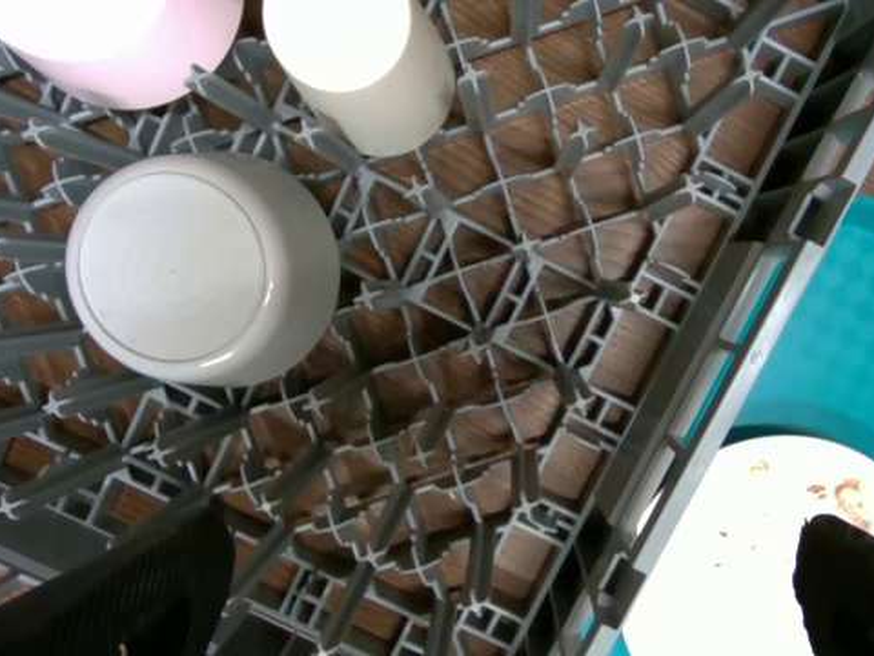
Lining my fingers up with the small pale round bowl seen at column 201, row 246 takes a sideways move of 5 in left.
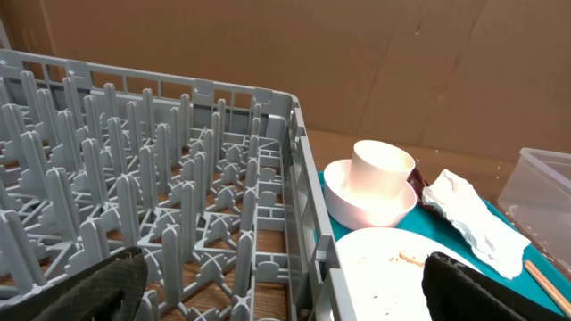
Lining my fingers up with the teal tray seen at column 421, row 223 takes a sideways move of 7 in right.
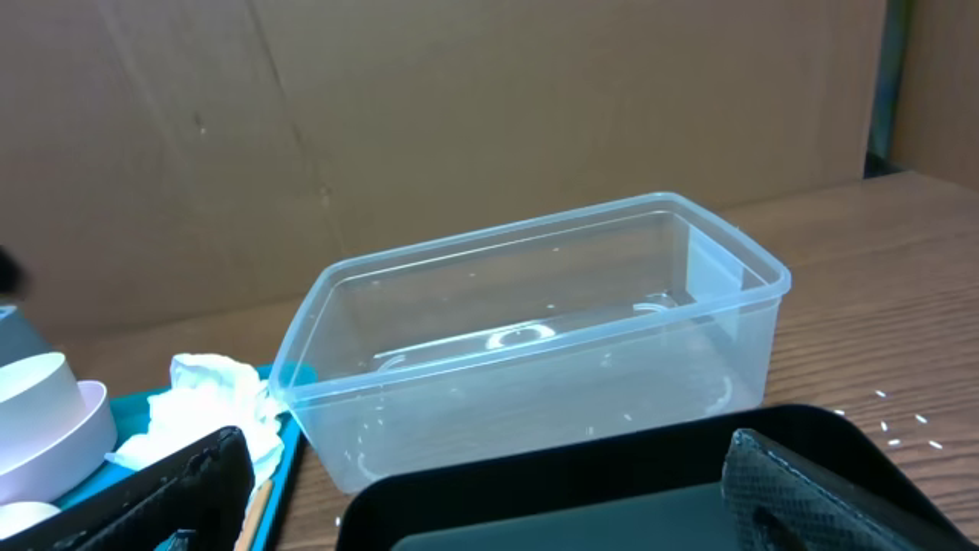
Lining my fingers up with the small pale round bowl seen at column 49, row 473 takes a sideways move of 13 in left.
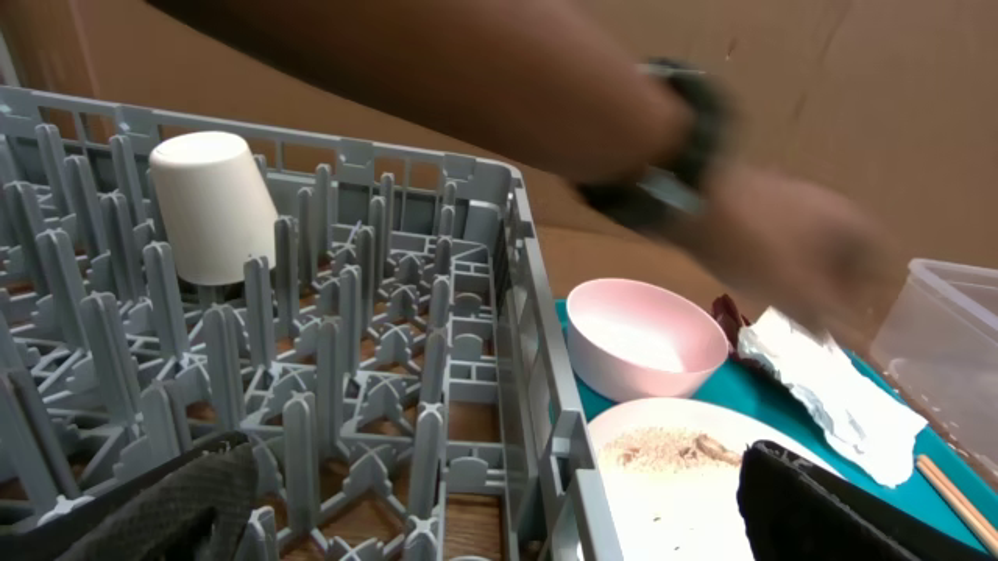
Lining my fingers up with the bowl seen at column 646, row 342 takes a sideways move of 5 in right.
